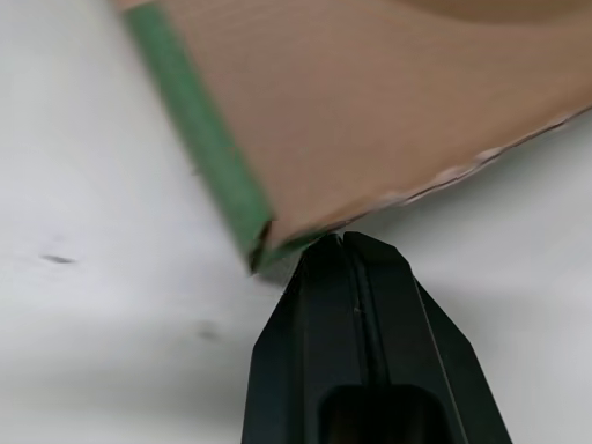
Prompt: Looking at this photo, is the spot at column 147, row 182 or the spot at column 480, row 379 farther from where the picture was taken?
Response: The spot at column 147, row 182.

Prompt: I want to know how far the spot at column 149, row 192 is from the spot at column 76, row 268. Report lengths in cm. Say it as you would aloud.
Response: Two centimetres.

Prompt: Is the spot at column 149, row 192 more than 7 centimetres from where the picture was taken? Answer yes or no.
Response: Yes.

Prompt: the depth at the spot at column 133, row 290? Report lengths in cm. Say it as you would aloud.
Response: Ten centimetres.

Prompt: Report the depth value at the spot at column 152, row 375. Report lengths in cm. Say it as you would aloud.
Response: Ten centimetres.

Prompt: Estimate the real-world distance between the spot at column 130, row 259 and the spot at column 480, row 379. Report lengths in cm. Say it as you would aloud.
Response: Seven centimetres.

